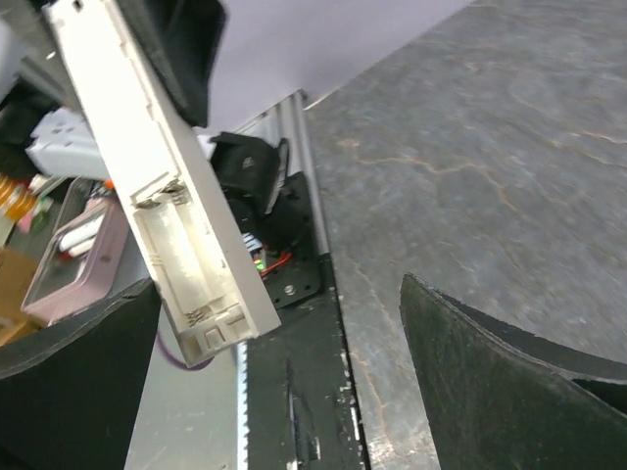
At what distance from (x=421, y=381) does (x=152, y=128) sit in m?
0.119

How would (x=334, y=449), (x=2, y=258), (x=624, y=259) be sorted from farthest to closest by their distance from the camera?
(x=2, y=258)
(x=334, y=449)
(x=624, y=259)

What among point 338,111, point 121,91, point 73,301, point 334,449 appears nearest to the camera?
point 121,91

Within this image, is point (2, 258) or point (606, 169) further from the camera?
point (2, 258)

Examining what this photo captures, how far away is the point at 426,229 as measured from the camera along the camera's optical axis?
429mm

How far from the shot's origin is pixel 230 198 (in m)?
0.411

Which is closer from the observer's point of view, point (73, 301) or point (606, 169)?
point (606, 169)

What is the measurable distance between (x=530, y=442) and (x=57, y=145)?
0.478 metres

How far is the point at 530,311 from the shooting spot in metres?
0.335

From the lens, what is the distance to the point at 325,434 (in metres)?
0.365

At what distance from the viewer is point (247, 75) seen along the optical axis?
0.693m

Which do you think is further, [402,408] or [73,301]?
[73,301]

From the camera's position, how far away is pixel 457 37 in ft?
1.865

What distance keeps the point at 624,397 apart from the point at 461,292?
1.092 ft

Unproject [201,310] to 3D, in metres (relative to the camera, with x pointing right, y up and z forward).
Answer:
(-0.037, -0.025, 0.136)

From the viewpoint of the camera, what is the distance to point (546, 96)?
0.440 m

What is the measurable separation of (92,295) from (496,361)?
727 mm

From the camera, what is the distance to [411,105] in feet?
1.783

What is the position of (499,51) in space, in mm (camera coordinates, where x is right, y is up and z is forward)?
(217, 216, 510)

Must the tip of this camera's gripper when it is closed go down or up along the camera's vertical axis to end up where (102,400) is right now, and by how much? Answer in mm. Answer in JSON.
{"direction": "down", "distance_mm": 22}

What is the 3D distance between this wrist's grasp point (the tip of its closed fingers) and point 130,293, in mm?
50

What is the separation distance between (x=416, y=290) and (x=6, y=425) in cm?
10.7

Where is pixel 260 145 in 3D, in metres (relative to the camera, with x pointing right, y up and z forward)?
(-0.055, 0.092, 0.431)

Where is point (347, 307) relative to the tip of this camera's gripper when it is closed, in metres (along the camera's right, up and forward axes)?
(0.045, -0.056, 0.279)

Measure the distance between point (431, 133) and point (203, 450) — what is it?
0.424 meters

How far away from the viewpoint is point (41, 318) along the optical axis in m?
0.739

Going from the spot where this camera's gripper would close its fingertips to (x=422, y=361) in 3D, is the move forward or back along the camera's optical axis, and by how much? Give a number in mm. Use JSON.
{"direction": "back", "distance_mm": 22}
